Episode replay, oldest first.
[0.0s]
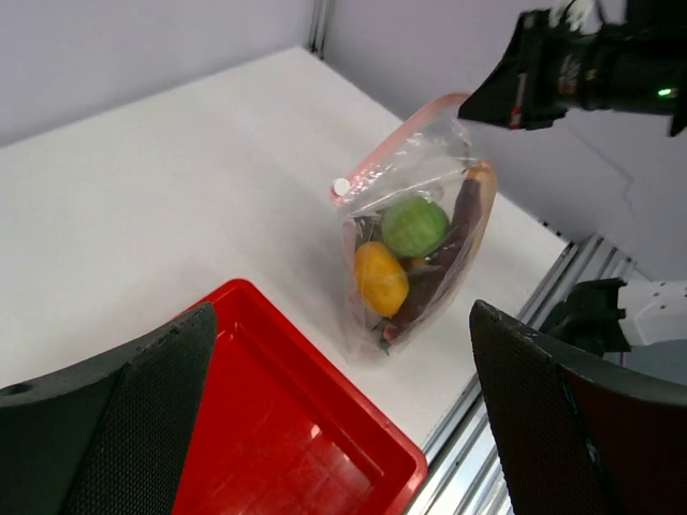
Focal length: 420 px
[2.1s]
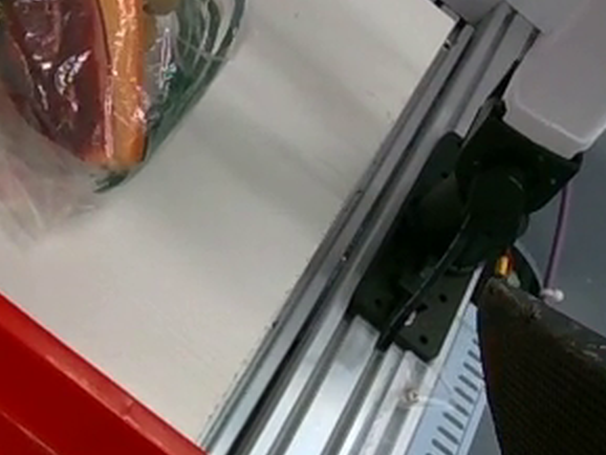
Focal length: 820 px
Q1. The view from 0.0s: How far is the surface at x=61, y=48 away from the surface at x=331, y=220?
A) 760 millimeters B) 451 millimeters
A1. B)

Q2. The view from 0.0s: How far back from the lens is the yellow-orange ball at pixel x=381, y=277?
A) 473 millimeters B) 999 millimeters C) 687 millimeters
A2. A)

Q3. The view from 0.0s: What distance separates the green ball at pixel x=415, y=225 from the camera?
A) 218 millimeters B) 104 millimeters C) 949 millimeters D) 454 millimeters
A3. D)

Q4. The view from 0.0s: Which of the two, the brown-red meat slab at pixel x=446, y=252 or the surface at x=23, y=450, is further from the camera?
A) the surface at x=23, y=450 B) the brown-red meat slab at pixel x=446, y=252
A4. B)

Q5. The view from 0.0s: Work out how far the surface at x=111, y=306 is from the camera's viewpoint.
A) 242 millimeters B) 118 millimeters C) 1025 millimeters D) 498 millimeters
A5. D)

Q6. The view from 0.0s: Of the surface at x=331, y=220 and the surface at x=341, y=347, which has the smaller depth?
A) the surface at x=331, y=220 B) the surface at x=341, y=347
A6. B)

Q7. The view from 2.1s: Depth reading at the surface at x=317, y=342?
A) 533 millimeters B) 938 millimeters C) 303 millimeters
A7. A)

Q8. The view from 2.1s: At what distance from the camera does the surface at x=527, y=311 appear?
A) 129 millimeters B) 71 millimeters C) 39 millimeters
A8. A)

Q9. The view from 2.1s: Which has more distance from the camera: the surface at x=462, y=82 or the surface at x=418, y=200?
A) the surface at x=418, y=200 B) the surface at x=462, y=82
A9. B)

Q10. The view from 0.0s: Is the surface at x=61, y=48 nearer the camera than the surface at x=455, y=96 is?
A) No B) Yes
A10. A)

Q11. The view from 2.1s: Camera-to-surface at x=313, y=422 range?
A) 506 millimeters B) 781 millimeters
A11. A)

